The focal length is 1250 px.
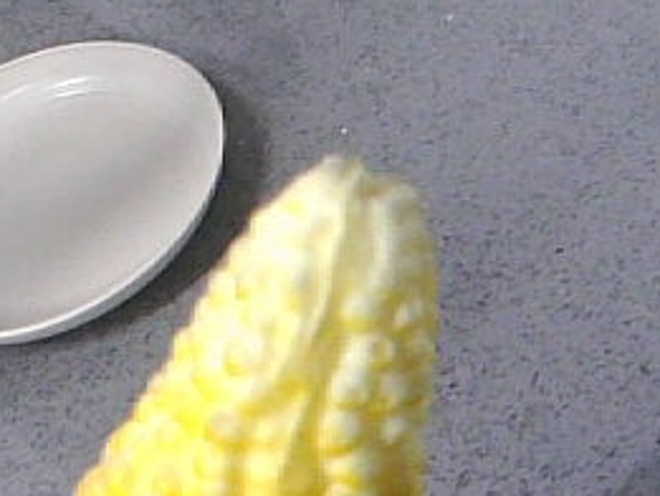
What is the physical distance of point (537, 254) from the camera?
0.530m

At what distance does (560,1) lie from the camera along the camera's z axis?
63.1 centimetres

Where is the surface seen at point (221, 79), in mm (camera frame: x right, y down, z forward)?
(-56, -87, 657)

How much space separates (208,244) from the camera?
58.4 cm

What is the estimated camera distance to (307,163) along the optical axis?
1.972 feet

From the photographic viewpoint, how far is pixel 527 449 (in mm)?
470

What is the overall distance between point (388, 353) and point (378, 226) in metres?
0.011

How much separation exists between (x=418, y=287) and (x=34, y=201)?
1.753ft

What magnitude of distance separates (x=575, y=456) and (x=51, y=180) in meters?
0.303

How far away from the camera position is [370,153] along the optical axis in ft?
1.953

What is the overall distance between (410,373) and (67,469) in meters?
0.435

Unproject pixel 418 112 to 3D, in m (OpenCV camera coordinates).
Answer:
(0.042, -0.064, 0.604)

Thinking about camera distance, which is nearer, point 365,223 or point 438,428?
point 365,223

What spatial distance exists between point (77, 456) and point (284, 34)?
0.261m

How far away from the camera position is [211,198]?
1.974 ft

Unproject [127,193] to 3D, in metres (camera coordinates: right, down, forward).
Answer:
(-0.097, -0.027, 0.608)

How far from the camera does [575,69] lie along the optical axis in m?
0.597

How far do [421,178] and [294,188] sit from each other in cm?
46.4

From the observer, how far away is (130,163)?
617 millimetres
